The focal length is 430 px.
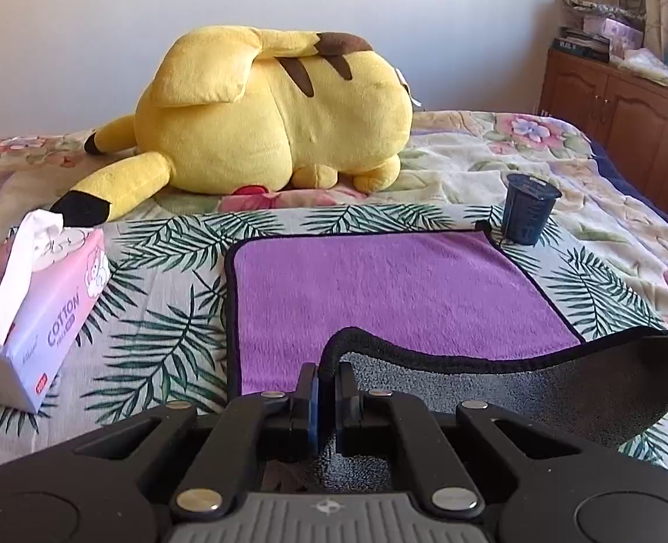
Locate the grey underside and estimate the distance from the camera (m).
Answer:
(528, 393), 0.199 m

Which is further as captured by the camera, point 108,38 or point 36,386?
point 108,38

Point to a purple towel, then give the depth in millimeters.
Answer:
(384, 289), 356 millimeters

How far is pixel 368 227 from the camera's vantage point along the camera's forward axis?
0.454 metres

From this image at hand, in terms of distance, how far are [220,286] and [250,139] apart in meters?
0.227

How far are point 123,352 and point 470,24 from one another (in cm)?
167.6

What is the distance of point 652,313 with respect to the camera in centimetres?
36.6

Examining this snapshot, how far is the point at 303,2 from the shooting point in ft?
4.197

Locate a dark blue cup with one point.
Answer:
[528, 207]

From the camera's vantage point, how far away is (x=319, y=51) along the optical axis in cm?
52.0

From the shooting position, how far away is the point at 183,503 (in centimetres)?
5.7

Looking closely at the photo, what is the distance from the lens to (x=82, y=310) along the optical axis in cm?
28.1

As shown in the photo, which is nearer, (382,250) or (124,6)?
(382,250)

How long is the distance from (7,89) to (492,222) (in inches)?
65.41

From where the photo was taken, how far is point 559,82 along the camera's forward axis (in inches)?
59.63

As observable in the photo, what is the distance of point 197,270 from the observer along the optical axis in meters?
0.363

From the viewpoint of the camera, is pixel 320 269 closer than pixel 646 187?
Yes

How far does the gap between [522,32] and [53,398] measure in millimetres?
1900

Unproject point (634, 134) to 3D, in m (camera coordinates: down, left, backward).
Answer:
(-0.478, -1.048, -1.181)

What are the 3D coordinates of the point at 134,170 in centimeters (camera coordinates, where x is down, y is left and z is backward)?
(-11.4, 22.5, -44.2)

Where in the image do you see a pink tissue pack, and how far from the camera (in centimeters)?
(24, 318), 21.4 centimeters

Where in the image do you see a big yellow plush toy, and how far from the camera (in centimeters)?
[267, 115], 50.4 centimeters
